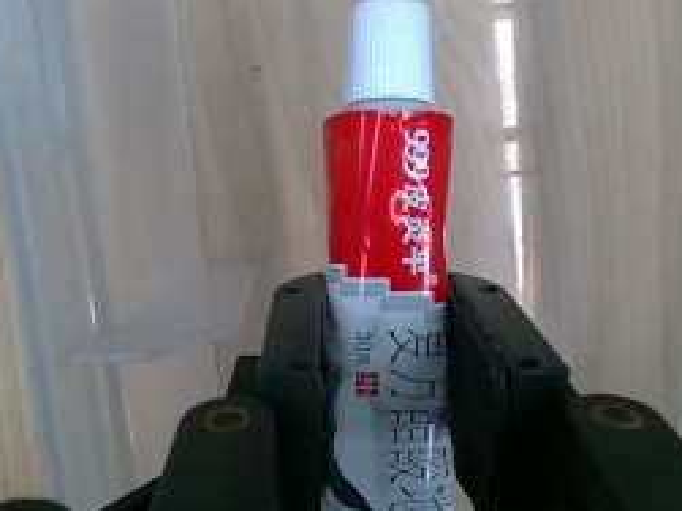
Query: Determine whether the red-and-white tube at (387, 210) or the point at (183, 289) is closer to the camera.
Result: Should be the red-and-white tube at (387, 210).
Query: Find the real distance, not the image one, between the point at (23, 235) and the point at (639, 417).
Result: Roughly 15.5 centimeters in a straight line.
Query: Estimate the distance between the camera and the point at (118, 134).
Result: Estimated at 16.1 centimeters.
Query: I wonder if the point at (639, 417) is further away from the camera than the point at (202, 221).
Result: no
Query: Estimate the distance that separates the red-and-white tube at (387, 210) and the point at (607, 104).
Result: Looks like 11.3 centimeters.
